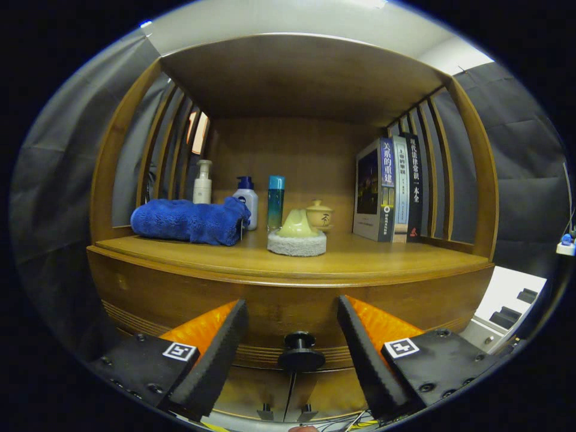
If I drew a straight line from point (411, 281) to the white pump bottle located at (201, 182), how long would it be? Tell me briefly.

Close to 485 millimetres.

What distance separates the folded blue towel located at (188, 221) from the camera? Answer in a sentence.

I'd estimate 245 millimetres.

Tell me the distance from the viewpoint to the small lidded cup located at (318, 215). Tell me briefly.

Around 462 millimetres.

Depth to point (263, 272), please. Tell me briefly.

Somewhere near 171 millimetres.

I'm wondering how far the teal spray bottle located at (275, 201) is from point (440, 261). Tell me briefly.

Just about 374 millimetres.

